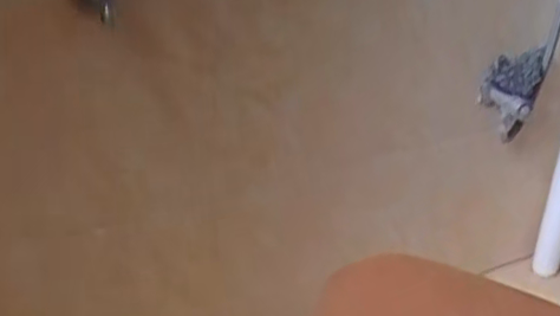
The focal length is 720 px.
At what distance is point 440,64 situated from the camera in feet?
3.545

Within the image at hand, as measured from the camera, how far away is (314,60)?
88.6 centimetres

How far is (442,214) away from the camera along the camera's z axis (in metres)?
1.220

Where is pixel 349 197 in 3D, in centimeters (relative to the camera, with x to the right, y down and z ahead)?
(10.4, 5.8, 108.5)

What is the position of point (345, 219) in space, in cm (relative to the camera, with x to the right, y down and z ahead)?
(10.0, 9.3, 110.2)

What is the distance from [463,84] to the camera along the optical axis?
1.127 meters

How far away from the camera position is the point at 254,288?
3.438ft

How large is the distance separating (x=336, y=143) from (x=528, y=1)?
0.417 meters

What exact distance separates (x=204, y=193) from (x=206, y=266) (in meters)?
0.129

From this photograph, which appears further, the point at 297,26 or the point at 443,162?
the point at 443,162

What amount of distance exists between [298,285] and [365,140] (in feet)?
0.800

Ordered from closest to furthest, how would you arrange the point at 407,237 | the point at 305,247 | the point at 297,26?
the point at 297,26, the point at 305,247, the point at 407,237

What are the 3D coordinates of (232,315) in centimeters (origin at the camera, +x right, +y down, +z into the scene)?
(-6.8, 22.5, 104.4)

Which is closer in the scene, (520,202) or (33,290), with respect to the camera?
(33,290)

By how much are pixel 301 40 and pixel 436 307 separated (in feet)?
1.522

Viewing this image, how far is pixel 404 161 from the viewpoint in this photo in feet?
3.668

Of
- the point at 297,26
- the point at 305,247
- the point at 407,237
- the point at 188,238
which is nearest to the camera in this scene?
the point at 297,26

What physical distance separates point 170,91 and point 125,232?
190 mm

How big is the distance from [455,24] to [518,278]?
0.546m

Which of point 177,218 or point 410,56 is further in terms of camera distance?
point 410,56

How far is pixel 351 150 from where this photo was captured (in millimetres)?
1033

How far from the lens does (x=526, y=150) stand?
4.115 feet

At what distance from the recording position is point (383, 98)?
1.019 m
